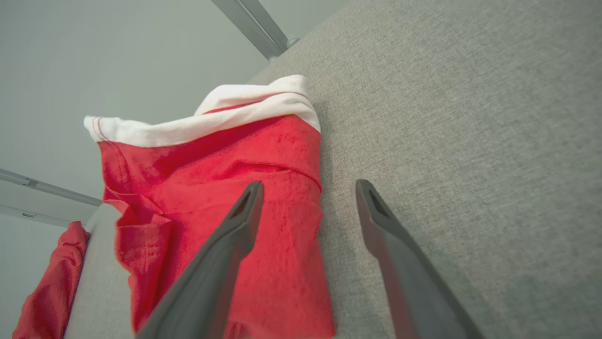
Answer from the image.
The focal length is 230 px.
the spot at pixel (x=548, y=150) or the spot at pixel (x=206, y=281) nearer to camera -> the spot at pixel (x=206, y=281)
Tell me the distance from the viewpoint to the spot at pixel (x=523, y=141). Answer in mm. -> 97mm
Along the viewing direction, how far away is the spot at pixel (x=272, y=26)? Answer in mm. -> 514mm
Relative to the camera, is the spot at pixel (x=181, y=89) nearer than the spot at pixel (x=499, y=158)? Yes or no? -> no
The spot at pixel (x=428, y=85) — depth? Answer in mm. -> 132mm
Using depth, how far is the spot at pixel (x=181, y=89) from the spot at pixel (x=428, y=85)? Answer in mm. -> 622mm
